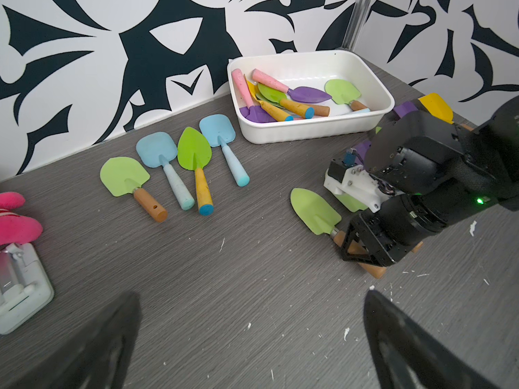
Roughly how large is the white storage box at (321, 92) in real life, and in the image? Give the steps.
Real size ~ 35.3 cm
Edge pixels: (233, 102), (384, 86)
Apparent size = sqrt((384 - 233)**2 + (102 - 86)**2) = 152 px
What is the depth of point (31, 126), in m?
0.437
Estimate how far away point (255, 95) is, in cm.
58.5
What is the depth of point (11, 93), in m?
0.393
